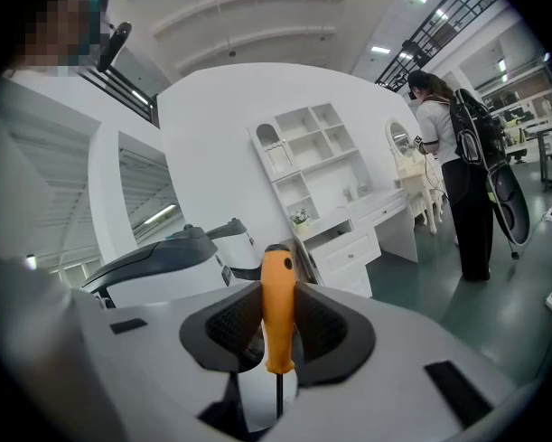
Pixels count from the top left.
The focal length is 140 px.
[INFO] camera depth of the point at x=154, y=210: 9.5 ft.
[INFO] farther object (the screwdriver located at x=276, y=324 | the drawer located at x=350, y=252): The drawer.
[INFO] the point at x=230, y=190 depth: 4.9 ft.
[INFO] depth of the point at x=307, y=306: 0.3 ft.
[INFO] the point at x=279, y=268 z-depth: 0.3 ft.
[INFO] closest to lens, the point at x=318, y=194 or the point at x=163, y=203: The point at x=318, y=194.
